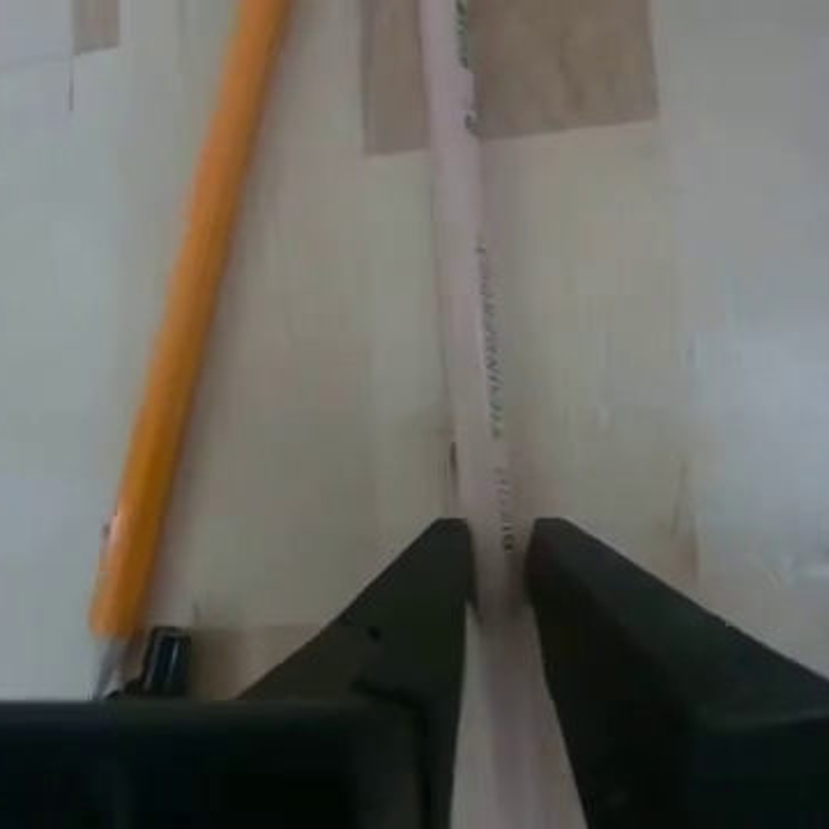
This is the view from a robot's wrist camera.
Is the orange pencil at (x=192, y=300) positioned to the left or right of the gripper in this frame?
left

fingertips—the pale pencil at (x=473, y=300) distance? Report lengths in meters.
It's 0.036 meters.

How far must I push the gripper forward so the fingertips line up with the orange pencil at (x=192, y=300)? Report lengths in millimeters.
Roughly 18 millimeters ahead of the tips.

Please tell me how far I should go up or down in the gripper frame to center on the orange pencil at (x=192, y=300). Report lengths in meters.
It's 0.033 meters up in the gripper's frame.

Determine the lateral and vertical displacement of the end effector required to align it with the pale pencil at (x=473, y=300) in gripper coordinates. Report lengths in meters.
Move the gripper 0.004 meters left and 0.034 meters up.

